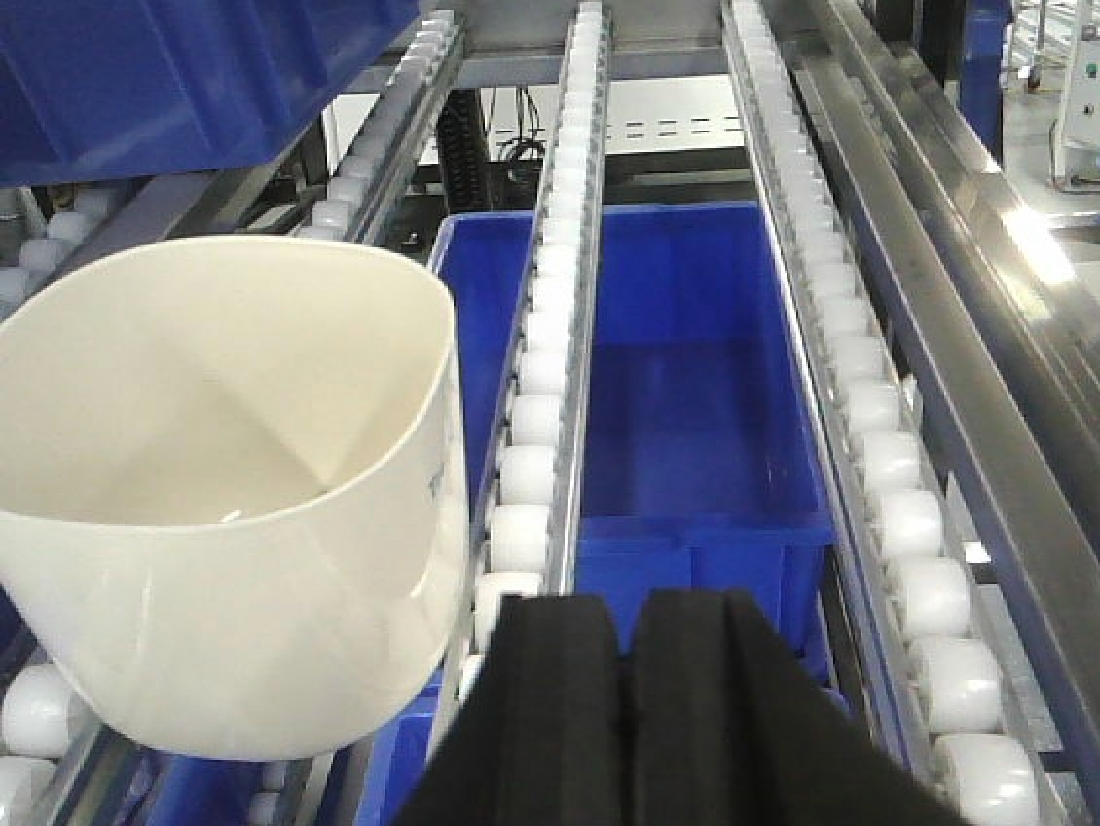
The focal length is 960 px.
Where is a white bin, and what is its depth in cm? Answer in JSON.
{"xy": [215, 507], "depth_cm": 37.3}
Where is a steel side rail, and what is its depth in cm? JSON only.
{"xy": [1015, 353], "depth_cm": 41.9}
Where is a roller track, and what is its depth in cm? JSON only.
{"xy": [524, 450], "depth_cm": 41.4}
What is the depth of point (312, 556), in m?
0.250
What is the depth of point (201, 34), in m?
0.546
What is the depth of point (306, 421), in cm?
37.4
